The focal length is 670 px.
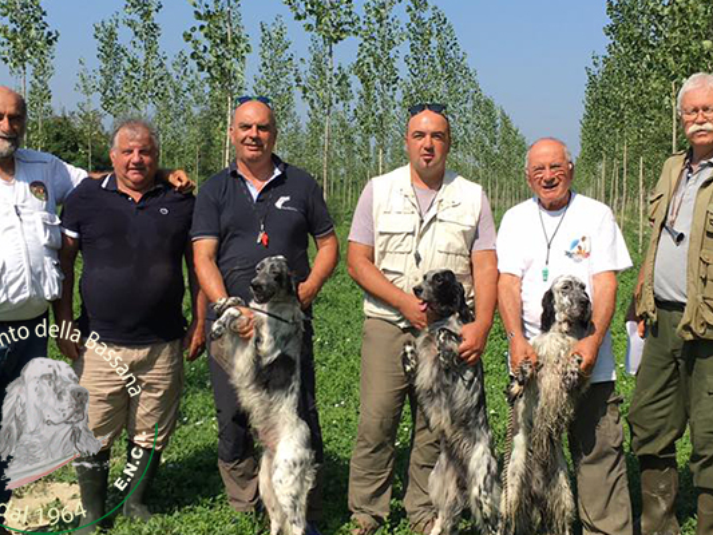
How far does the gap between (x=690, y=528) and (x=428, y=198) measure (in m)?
3.07

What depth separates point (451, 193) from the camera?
4.43 meters

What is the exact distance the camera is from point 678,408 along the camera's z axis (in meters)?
4.51

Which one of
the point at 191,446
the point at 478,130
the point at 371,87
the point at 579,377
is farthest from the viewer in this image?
the point at 478,130

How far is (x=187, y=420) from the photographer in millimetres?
6956

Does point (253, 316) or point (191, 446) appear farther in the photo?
point (191, 446)

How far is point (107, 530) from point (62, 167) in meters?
2.51

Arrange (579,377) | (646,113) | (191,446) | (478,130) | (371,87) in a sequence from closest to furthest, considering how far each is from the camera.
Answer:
(579,377)
(191,446)
(646,113)
(371,87)
(478,130)

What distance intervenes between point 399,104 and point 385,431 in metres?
25.6

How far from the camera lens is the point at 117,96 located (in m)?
27.4

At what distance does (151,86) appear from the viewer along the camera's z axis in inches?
964

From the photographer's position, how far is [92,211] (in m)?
4.37

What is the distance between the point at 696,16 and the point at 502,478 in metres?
12.1

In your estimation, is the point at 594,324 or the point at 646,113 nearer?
the point at 594,324

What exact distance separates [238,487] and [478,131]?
127 feet

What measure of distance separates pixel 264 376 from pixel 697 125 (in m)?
3.08

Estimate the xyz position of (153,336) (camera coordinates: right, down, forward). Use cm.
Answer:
(-138, 47, 457)

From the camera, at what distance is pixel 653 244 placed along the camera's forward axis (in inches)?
177

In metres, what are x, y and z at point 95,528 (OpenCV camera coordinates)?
(-1.80, 1.81, 4.64)

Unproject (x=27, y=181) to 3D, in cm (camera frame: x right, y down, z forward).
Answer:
(-205, -54, 419)

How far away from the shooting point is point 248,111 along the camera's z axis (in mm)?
4330

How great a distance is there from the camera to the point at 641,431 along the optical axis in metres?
4.63

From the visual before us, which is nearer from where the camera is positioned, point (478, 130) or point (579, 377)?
point (579, 377)
